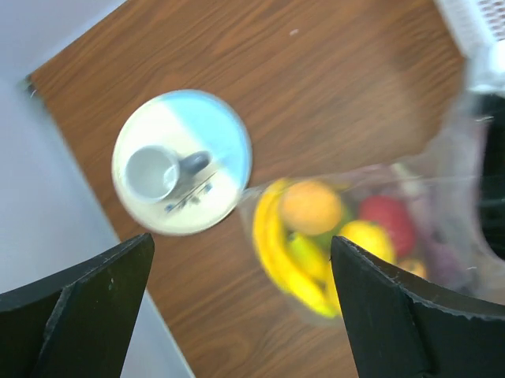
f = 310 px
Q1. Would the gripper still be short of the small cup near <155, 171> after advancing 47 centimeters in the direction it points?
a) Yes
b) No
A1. b

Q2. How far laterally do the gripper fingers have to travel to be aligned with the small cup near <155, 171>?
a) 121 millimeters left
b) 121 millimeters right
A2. a

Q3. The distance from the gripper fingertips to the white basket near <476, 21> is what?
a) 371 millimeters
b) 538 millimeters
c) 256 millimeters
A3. a

